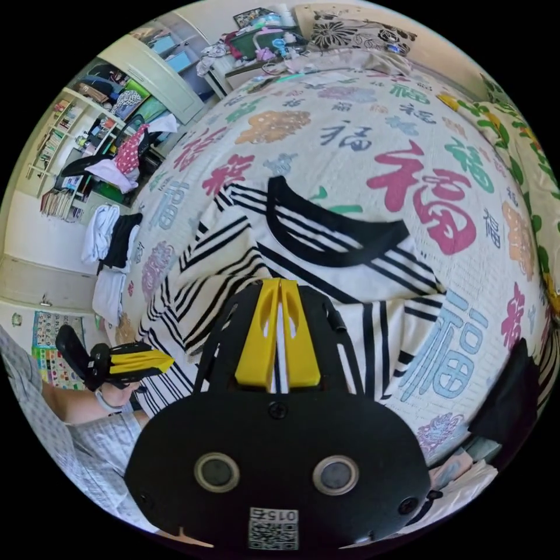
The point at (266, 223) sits 231 mm from the camera.
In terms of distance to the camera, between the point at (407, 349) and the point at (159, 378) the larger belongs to the point at (159, 378).
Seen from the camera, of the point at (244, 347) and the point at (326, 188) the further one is the point at (326, 188).
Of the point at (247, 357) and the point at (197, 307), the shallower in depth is the point at (247, 357).
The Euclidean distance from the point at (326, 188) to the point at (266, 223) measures 104 mm.
